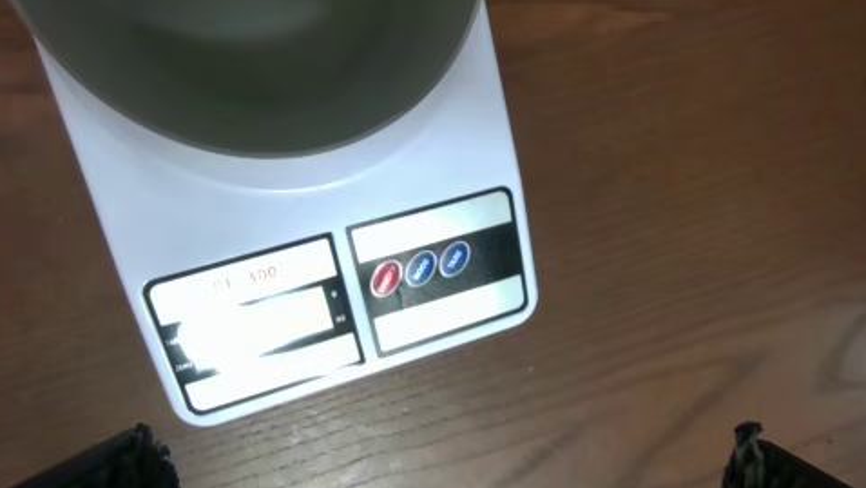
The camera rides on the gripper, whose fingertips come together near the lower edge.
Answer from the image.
In the gripper's forward direction, the gap from the tips to the white scale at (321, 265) measures 12.7 centimeters.
To reach the white scale, the hand has to go left.
